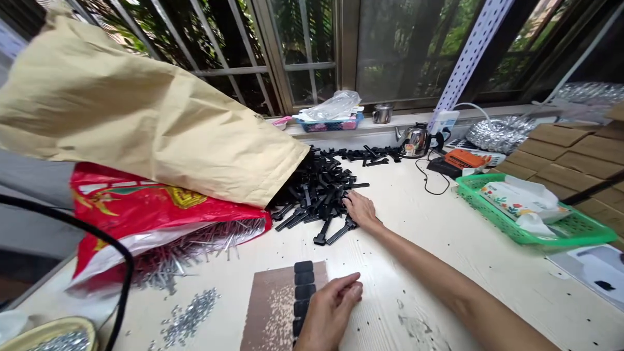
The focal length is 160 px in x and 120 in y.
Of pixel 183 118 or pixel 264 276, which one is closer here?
pixel 264 276

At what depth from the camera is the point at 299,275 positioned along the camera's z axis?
1.126ft

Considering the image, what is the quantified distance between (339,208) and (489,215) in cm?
41.1

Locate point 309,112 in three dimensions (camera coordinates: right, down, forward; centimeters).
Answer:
(-0.5, -34.4, 68.5)

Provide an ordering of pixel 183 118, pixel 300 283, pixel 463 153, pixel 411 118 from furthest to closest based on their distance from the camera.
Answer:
pixel 411 118, pixel 463 153, pixel 183 118, pixel 300 283

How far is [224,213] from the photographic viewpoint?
1.358 ft

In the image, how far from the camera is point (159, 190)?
0.528 meters

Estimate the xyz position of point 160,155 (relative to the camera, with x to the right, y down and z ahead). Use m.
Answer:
(-0.386, -0.068, 0.467)

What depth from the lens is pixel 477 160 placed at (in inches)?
19.82

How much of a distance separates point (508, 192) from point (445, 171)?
211 mm

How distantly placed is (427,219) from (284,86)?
872 millimetres

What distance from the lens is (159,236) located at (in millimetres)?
370

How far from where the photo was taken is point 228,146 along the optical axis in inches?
17.86

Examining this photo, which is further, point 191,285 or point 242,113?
point 242,113

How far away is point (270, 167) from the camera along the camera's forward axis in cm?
47.3

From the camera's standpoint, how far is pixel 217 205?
19.25 inches

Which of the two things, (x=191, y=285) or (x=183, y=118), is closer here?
(x=191, y=285)

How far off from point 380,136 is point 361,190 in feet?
1.356

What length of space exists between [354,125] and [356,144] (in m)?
0.158

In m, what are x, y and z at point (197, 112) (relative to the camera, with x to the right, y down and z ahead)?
(-0.289, -0.215, 0.457)

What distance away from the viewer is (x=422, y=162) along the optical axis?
0.674 m

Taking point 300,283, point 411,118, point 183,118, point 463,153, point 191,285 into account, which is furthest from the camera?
point 411,118

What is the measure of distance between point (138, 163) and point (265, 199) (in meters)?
0.445
